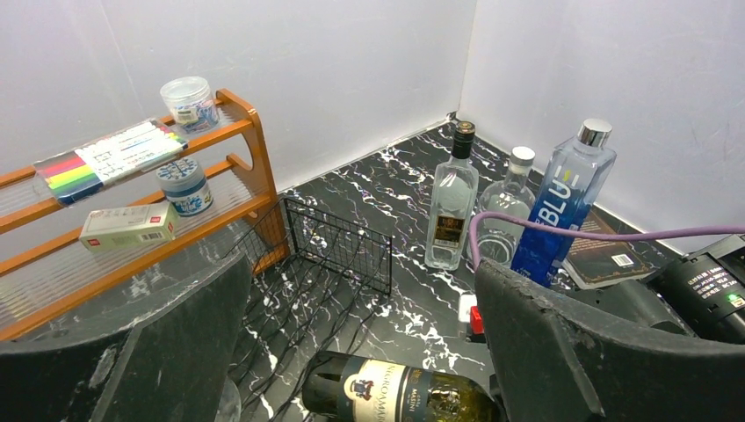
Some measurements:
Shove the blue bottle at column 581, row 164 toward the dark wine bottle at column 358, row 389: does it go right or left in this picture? Left.
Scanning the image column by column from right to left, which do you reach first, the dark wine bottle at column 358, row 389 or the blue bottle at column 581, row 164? The blue bottle.
